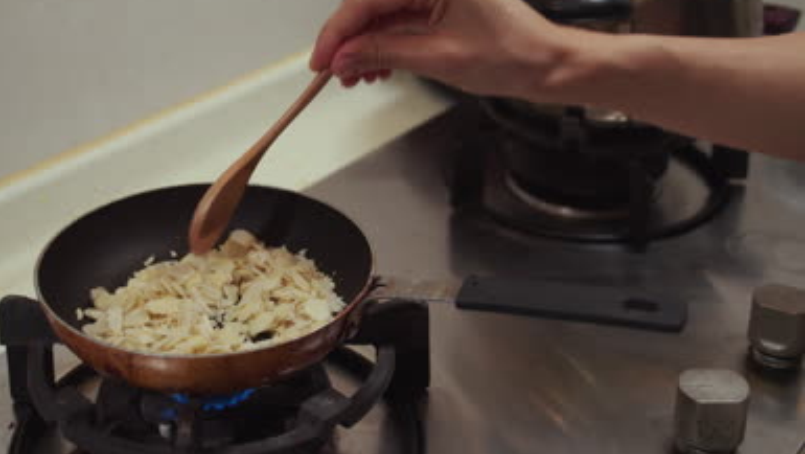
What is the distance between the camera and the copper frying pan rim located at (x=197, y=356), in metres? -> 0.95 metres
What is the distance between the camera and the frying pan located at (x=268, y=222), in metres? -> 1.16 metres
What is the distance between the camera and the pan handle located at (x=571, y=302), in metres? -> 1.06 metres
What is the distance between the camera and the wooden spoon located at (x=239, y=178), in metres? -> 1.10 metres
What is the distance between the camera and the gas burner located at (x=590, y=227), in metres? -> 1.26 metres
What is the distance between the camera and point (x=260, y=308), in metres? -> 1.06 metres
